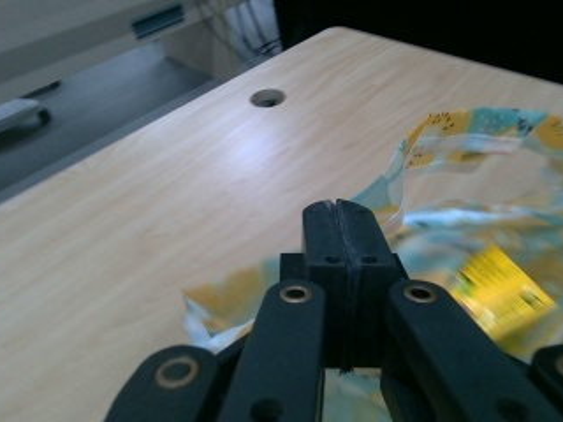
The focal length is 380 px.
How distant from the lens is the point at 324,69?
0.573 meters

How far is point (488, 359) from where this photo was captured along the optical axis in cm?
5.4

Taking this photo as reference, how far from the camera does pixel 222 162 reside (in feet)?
1.452

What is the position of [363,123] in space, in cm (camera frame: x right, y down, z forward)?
(10.1, -10.7, 46.7)

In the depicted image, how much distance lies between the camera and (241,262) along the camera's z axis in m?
0.340

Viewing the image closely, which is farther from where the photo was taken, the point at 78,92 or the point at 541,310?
the point at 78,92

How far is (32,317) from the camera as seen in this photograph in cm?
32.5

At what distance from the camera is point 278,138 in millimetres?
464

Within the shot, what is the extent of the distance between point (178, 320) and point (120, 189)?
19.1 centimetres

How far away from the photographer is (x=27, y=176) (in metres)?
1.424

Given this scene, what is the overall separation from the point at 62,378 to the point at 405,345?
30.4cm

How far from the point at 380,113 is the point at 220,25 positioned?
51.13 inches

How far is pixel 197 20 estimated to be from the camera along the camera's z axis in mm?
1498

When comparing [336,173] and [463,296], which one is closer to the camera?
[463,296]

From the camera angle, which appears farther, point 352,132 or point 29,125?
point 29,125

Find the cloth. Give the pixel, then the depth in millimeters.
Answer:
(537, 220), 201 millimeters

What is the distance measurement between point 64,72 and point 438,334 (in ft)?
4.957

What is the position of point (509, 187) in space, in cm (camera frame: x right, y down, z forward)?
(22.6, -2.4, 36.9)
